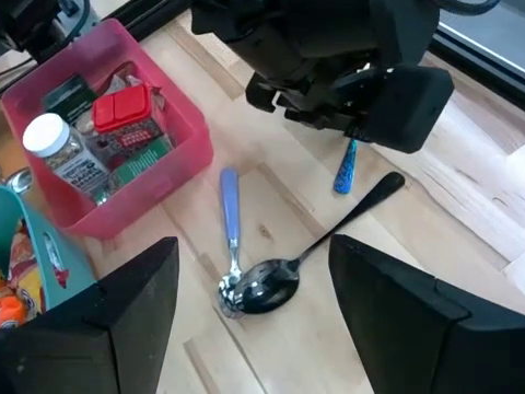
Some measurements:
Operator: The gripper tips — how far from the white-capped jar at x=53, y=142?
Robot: 12.2 in.
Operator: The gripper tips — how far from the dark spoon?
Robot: 8.9 in.
